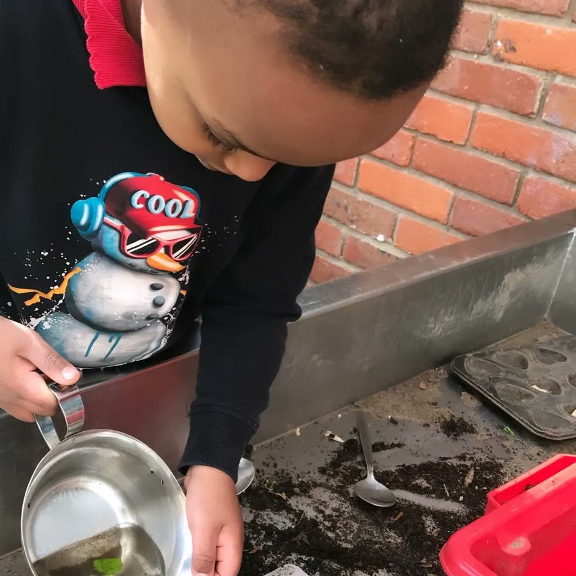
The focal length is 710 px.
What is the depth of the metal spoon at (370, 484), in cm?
81.3
